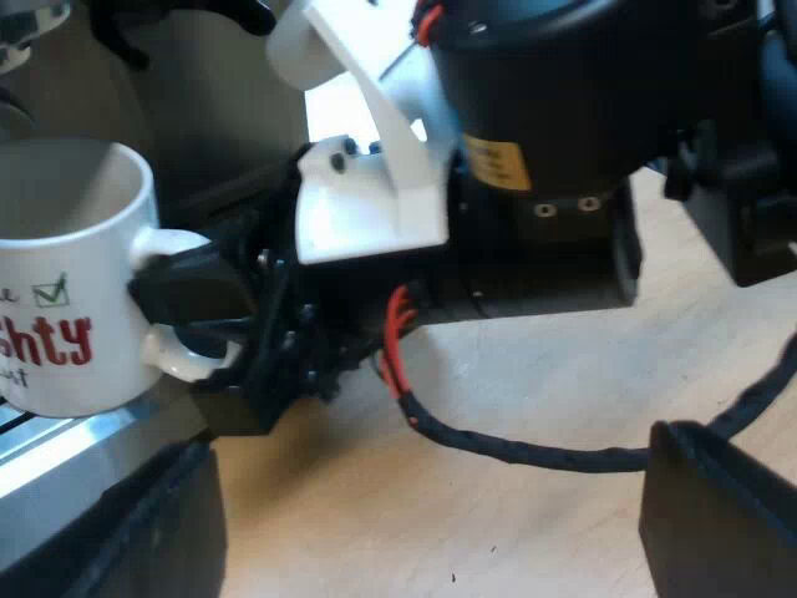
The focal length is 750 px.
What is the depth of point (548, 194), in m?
0.203
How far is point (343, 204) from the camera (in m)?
0.240
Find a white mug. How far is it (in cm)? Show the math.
Pixel: (81, 351)
Edges: (119, 145), (119, 405)
Size in pixels = 405 - 145 = 260 px
Actual size ~ 11.0 cm
Depth = focal length * actual size / size in pixels = 750 * 11.0 / 260 = 31.7 cm
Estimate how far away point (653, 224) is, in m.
0.600
